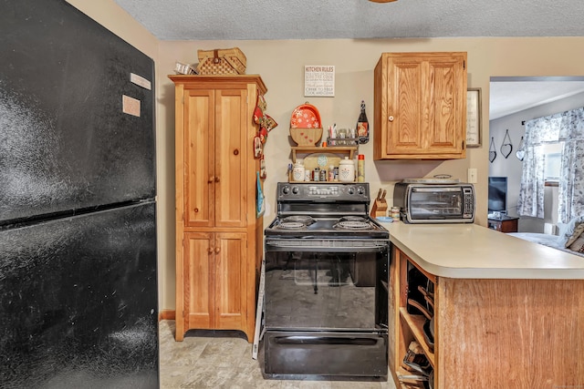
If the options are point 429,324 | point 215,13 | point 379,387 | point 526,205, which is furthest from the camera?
point 526,205

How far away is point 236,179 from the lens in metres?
2.21

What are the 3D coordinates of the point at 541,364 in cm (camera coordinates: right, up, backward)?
(98, -67, -120)

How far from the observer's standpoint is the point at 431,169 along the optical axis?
251cm

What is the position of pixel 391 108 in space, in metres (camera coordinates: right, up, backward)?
(0.71, 0.61, -2.16)

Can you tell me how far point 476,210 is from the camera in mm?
2508

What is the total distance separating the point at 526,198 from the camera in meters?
5.12

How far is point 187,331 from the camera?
2299mm

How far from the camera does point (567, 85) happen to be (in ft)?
12.3

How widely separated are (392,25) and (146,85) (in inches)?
79.7

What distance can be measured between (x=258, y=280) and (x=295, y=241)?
2.38ft

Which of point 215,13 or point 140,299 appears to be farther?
point 215,13

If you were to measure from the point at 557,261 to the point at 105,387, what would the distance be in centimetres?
158

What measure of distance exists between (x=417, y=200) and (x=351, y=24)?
139 centimetres

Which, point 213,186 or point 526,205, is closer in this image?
point 213,186

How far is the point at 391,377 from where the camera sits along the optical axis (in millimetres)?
1854

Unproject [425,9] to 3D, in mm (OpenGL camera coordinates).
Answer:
(900, 1247, -2051)

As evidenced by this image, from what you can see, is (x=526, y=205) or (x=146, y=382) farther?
(x=526, y=205)

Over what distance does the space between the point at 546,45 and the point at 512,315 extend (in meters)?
2.37

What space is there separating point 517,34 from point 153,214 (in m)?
2.93

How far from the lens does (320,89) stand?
250 cm

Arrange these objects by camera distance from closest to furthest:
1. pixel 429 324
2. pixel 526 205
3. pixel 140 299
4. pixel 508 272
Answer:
pixel 140 299, pixel 508 272, pixel 429 324, pixel 526 205

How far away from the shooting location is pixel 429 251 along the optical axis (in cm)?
138
